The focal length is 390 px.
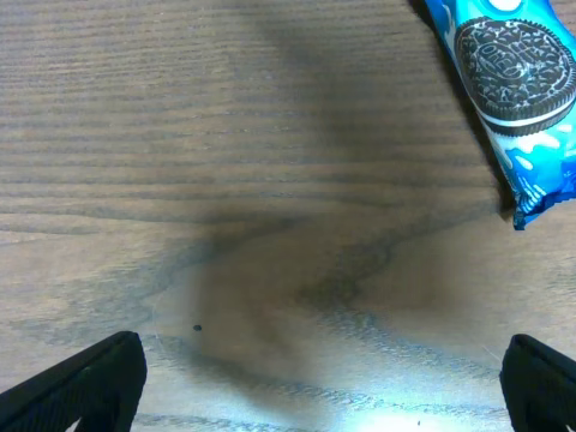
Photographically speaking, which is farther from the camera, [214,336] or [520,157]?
[214,336]

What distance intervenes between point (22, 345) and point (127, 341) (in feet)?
0.363

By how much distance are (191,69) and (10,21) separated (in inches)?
3.68

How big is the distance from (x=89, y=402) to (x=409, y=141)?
0.467ft

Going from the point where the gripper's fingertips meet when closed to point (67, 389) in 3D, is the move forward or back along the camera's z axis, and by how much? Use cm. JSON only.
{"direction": "back", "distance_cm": 2.1}

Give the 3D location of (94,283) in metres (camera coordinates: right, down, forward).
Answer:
(-0.082, 0.029, 0.173)

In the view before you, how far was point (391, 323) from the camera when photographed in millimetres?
155

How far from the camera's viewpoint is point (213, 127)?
17.6cm

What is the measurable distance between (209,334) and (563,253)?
0.489ft

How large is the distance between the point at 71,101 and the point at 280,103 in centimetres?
9.7

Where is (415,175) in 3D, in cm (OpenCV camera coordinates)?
(5.4, -1.7, 16.2)

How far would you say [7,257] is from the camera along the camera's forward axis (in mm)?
179

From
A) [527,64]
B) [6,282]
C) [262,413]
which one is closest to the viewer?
[527,64]

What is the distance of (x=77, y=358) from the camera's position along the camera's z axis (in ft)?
0.268

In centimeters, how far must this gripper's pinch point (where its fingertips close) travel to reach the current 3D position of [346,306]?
6.5

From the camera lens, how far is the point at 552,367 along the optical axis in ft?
0.233

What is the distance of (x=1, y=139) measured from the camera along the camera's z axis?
188mm

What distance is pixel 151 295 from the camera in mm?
169

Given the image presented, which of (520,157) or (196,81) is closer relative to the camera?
(520,157)

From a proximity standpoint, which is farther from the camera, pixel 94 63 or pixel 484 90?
pixel 94 63

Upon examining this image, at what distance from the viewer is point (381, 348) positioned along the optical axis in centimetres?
15.4

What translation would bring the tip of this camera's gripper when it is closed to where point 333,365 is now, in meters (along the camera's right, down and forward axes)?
(0.011, 0.026, 0.060)

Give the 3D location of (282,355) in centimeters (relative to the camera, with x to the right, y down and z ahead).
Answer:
(-0.2, 5.7, 15.8)

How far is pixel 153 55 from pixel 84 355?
14.6 centimetres

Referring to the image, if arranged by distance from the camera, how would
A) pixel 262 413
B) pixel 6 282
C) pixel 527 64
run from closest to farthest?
pixel 527 64 → pixel 262 413 → pixel 6 282

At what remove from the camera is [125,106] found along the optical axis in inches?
7.19

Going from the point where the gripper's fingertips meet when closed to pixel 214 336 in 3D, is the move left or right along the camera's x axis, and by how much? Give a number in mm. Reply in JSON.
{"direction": "left", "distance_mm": 37}
